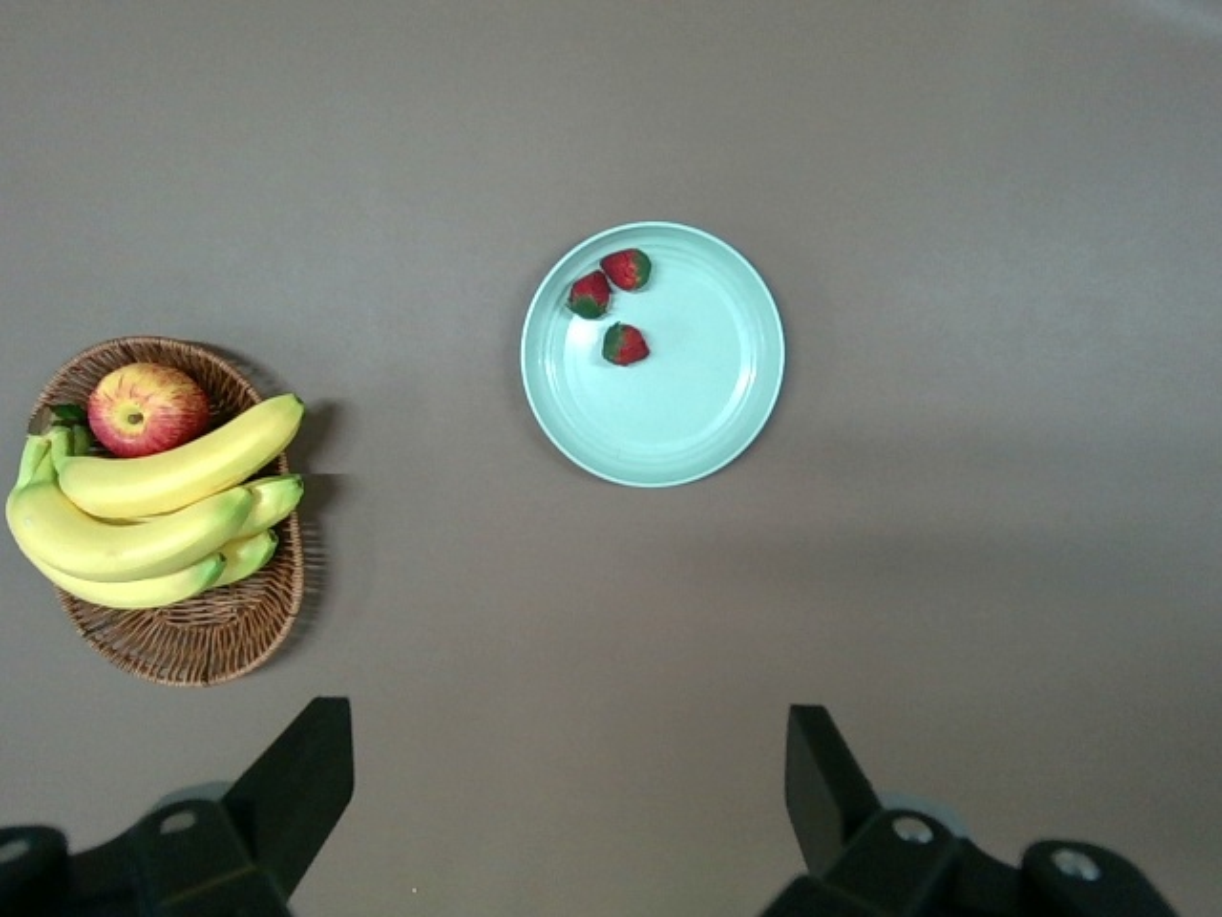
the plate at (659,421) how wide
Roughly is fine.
20 centimeters.
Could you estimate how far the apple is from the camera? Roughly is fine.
52 centimeters.
